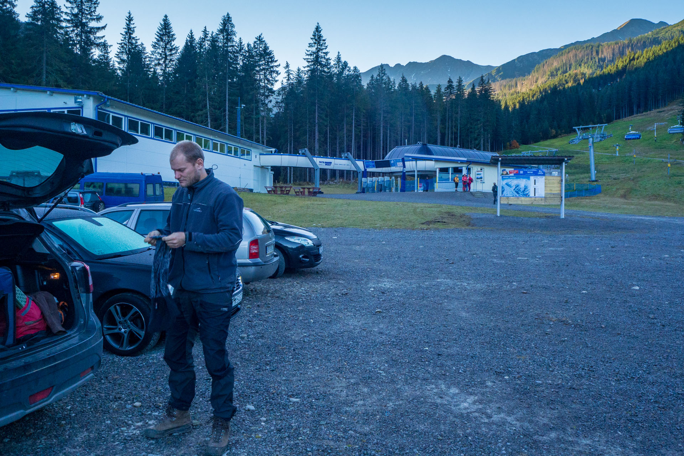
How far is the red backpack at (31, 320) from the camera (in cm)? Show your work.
Edge pixels: (29, 297), (29, 335)
True span ≈ 24.7 cm
Span in pixels = 335 - 297 = 38 px
Focal length ≈ 480 px
Distance = focal length · true span / span in pixels = 480 · 24.7 / 38 = 312.0 cm
